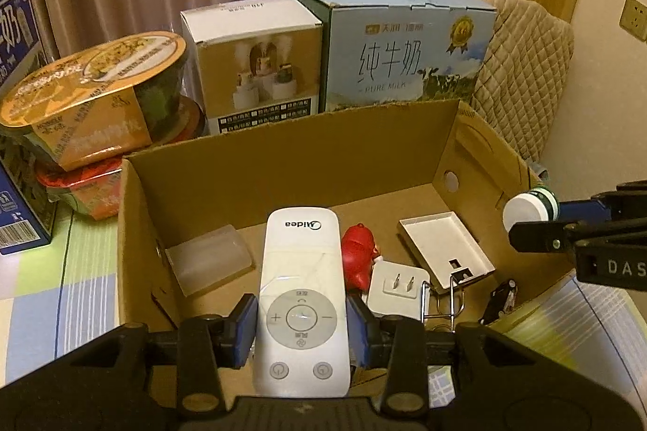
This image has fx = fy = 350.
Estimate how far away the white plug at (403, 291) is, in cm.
30.8
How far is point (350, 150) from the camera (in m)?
0.330
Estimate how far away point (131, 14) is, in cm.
100.9
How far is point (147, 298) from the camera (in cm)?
21.3
